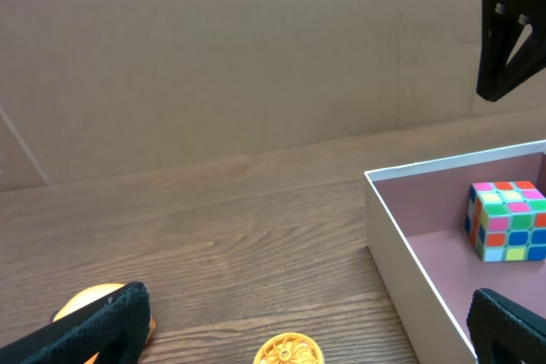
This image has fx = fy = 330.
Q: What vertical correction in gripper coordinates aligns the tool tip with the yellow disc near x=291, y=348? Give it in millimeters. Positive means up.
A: -141
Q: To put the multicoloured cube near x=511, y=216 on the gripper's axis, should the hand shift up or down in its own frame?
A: down
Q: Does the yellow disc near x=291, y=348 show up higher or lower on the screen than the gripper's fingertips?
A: lower
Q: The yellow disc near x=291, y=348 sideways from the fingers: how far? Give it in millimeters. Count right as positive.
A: -14
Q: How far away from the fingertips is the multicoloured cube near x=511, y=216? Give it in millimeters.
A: 259
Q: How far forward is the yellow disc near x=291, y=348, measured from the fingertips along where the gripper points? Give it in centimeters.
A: 9.1
